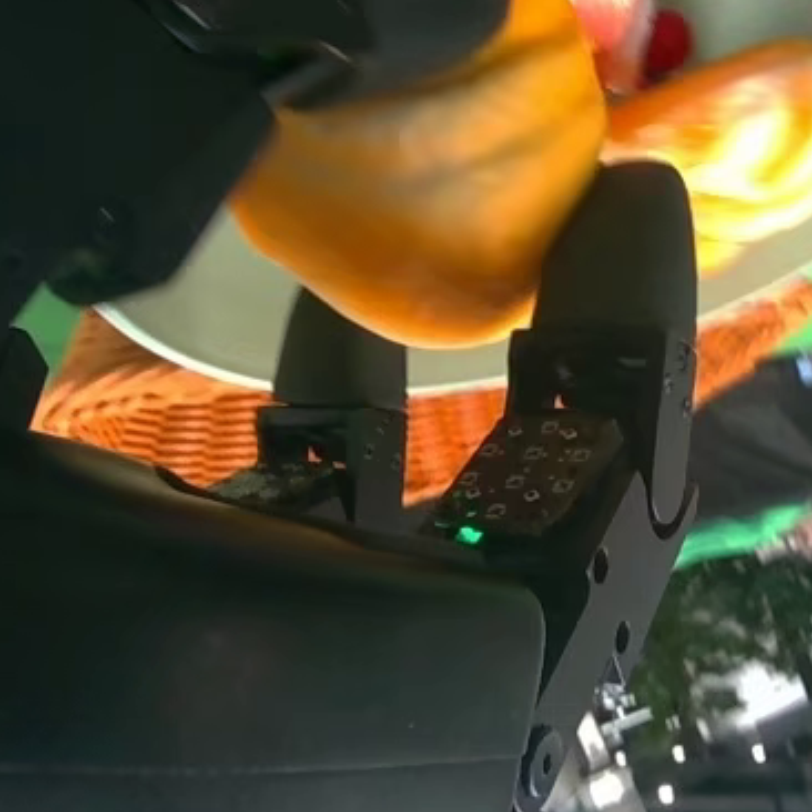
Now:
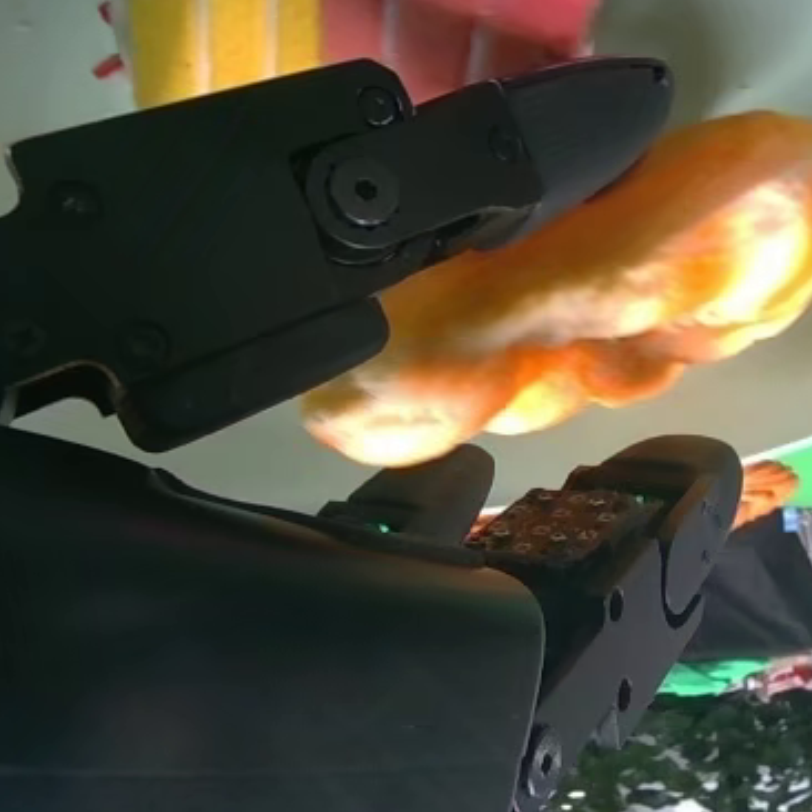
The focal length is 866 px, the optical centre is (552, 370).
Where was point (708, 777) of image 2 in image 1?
[766, 637]
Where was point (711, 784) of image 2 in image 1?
[769, 643]
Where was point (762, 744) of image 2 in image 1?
[811, 597]
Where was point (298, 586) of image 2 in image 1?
on the gripper
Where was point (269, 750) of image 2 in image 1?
on the gripper
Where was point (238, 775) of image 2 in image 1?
on the gripper
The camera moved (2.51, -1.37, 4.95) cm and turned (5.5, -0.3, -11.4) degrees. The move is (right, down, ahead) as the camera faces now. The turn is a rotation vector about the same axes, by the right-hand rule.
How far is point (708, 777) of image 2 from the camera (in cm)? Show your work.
Same point in image 1: (766, 637)
Lens distortion: small
Without the rotation = (766, 637) rotated by (-5.5, 0.3, 11.4) degrees = (711, 771)
Disparity in y = 771 - 777 = -6 px, too small to triangulate
Estimated depth ≈ 379.8 cm
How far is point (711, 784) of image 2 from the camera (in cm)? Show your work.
Same point in image 1: (769, 643)
Lens distortion: small
Without the rotation = (769, 643) rotated by (-5.5, 0.3, 11.4) degrees = (713, 778)
Disparity in y = 778 - 784 = -6 px, too small to triangulate
Estimated depth ≈ 379.9 cm
